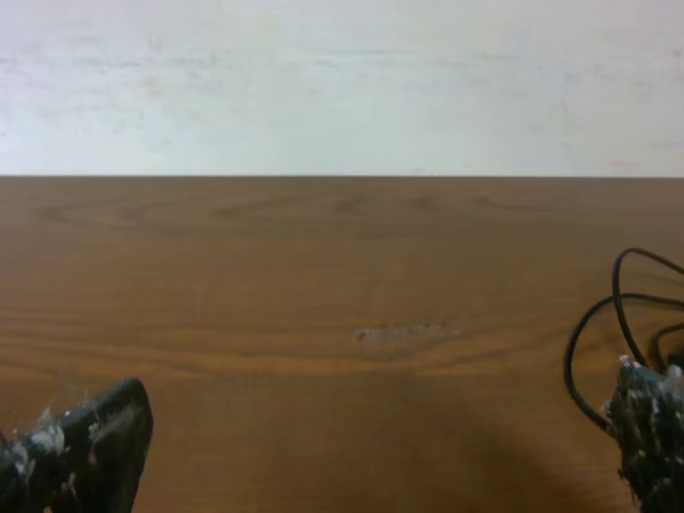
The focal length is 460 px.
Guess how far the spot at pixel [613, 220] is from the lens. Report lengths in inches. Approx. 20.2 inches.
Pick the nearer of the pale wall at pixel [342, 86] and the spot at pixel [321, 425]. The spot at pixel [321, 425].
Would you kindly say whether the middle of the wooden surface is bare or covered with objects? Bare, apart from some marks.
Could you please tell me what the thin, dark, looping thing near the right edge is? A black cable.
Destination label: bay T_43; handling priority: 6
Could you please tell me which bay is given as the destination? Bay T_43.
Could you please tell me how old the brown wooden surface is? Sorry, the photo can't show that.
